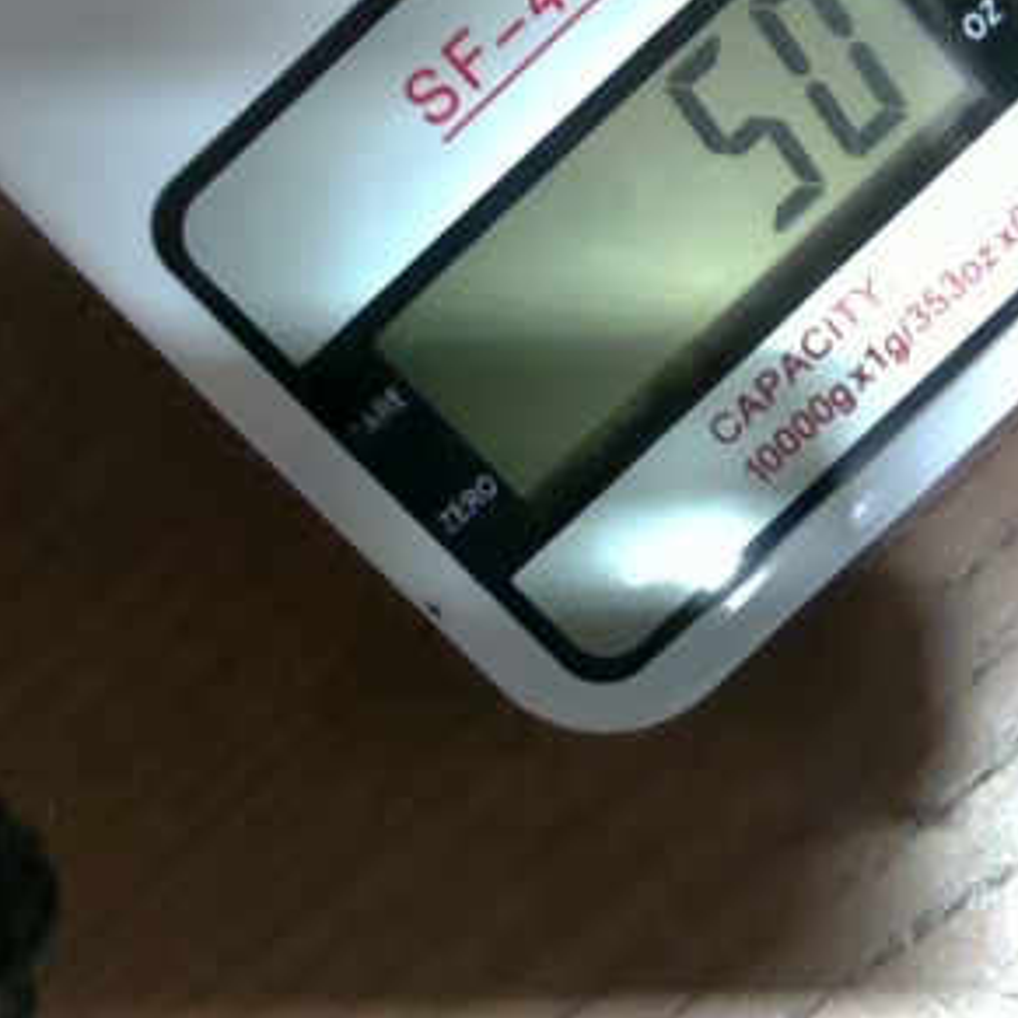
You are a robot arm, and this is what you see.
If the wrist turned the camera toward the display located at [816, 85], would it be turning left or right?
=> right
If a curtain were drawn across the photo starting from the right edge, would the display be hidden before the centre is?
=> yes
